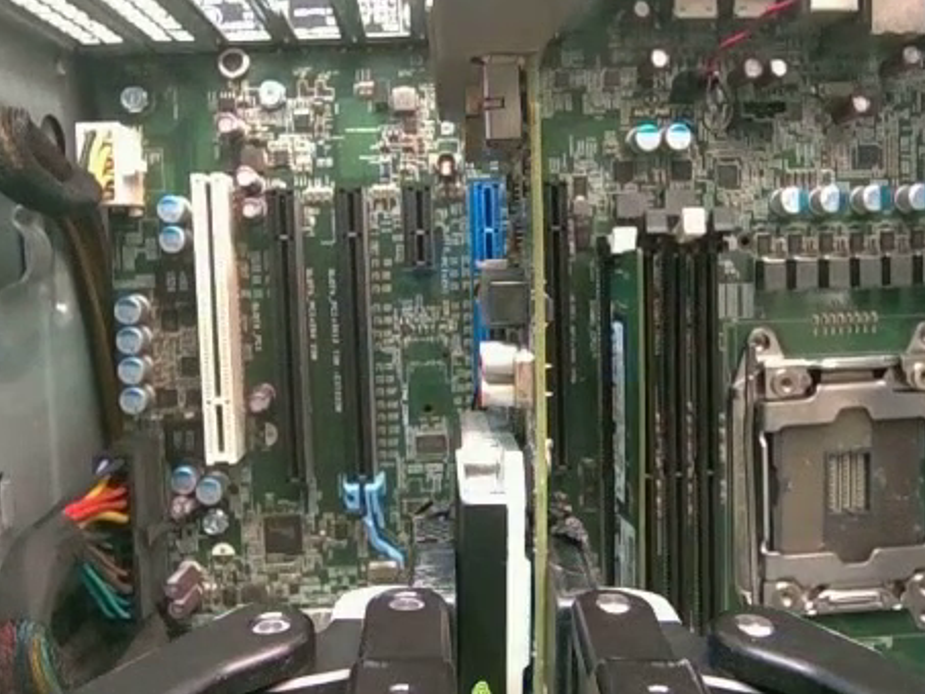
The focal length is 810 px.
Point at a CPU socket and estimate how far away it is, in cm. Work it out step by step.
Position in the image: (846, 482)
Edges: (843, 357), (848, 610)
Size in pixels = √((848 - 843)² + (610 - 357)²) = 253 px
True size ≈ 8.3 cm
Depth = focal length · true size / size in pixels = 810 · 8.3 / 253 = 26.6 cm
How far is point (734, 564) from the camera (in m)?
0.259
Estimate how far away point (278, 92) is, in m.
0.246
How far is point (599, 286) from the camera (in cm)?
25.3
